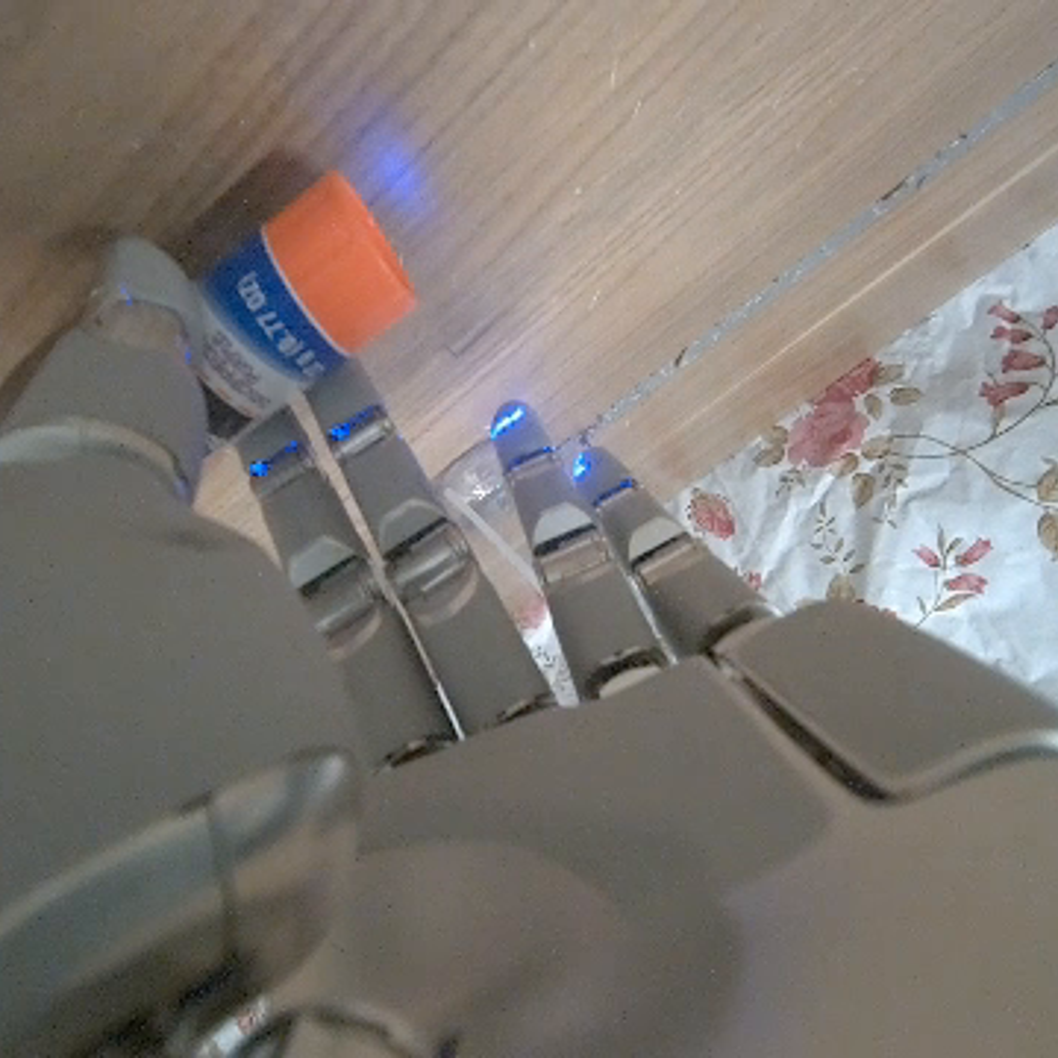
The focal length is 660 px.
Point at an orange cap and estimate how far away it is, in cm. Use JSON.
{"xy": [327, 245], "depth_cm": 11.6}
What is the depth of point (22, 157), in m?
0.11
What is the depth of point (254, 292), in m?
0.12
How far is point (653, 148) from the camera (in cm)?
18.5
